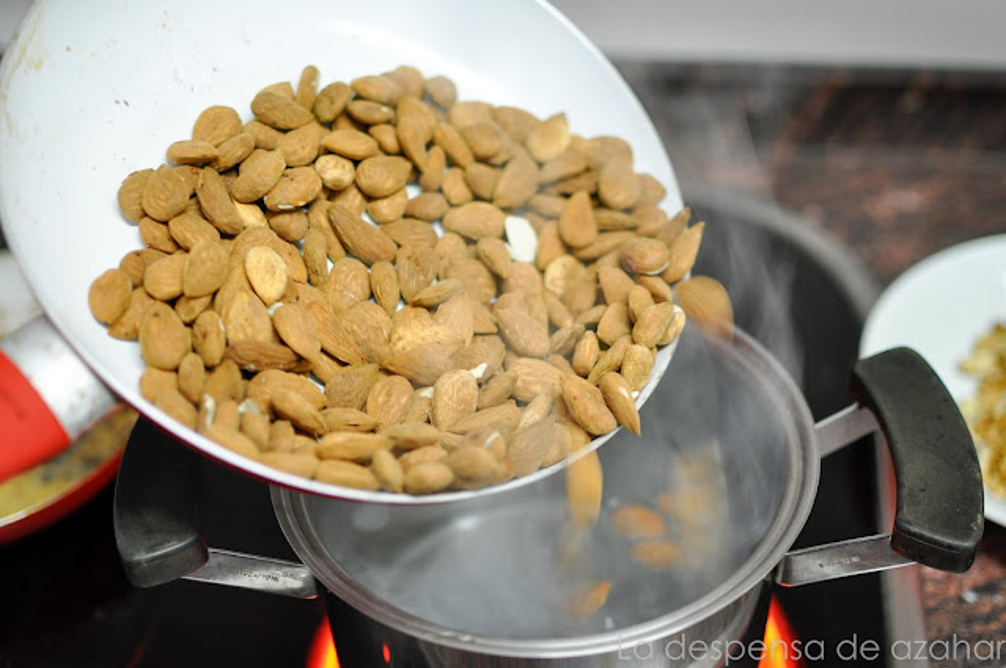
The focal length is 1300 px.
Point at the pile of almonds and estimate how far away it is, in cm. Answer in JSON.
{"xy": [433, 241], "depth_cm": 49.9}
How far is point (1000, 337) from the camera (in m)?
0.61
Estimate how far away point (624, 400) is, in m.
0.45
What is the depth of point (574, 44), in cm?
52.8
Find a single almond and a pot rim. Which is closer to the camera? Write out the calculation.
Single almond: at (583, 489), depth ≈ 48.9 cm
Pot rim: at (621, 637), depth ≈ 40.1 cm
Depths: 40.1 < 48.9
Closer to the camera: pot rim
